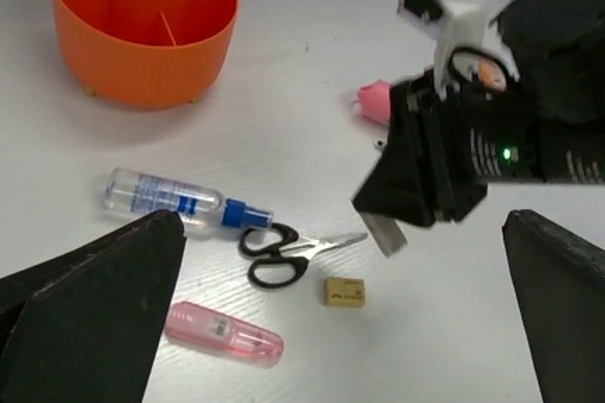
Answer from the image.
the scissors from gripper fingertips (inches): 12.7
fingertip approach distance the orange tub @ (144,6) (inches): 11.2
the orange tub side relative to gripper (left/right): left
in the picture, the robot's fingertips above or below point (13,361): above
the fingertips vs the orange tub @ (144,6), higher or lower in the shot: lower
